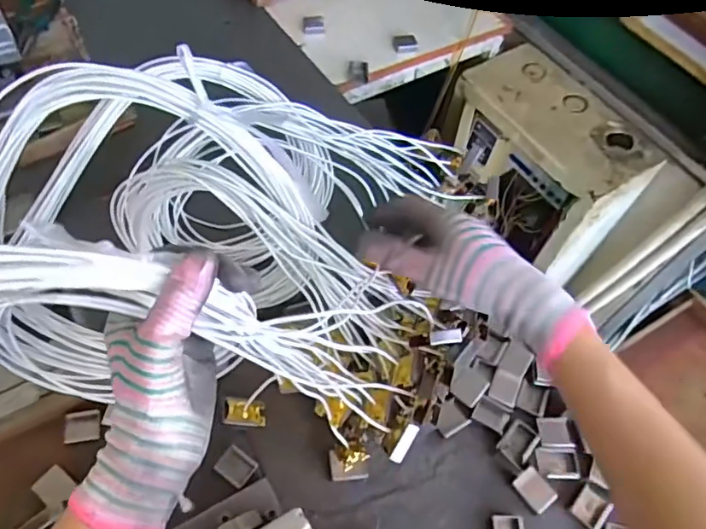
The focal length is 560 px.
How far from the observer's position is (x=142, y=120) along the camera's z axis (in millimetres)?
702

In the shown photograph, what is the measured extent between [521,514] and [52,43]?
819 mm

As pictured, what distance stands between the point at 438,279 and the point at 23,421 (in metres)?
0.380

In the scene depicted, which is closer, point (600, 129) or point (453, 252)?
point (453, 252)

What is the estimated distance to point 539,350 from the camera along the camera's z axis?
0.353 meters

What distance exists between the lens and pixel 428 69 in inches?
34.65

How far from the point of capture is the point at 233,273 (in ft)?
1.087

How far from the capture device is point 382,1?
0.891 m

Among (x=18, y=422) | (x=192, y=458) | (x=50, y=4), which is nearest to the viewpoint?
(x=192, y=458)

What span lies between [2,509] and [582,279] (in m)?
0.964

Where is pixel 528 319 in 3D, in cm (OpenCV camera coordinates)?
(10.9, 3.4, 35.6)

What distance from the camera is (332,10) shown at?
878mm

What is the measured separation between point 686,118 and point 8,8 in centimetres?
104.3

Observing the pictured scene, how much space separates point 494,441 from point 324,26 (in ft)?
2.145

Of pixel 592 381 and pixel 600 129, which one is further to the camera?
pixel 600 129

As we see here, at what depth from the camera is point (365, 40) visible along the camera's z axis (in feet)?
2.796

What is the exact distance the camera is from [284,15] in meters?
0.865

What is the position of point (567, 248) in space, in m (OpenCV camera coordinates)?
(0.346, -0.026, 0.929)

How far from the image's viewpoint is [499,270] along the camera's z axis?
1.215 feet

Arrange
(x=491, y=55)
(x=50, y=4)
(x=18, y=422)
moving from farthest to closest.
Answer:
(x=491, y=55) > (x=50, y=4) > (x=18, y=422)

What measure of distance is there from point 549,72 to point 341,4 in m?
0.359

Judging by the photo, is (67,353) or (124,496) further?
(67,353)

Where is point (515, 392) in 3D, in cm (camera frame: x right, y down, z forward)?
(15.4, 12.2, 54.4)
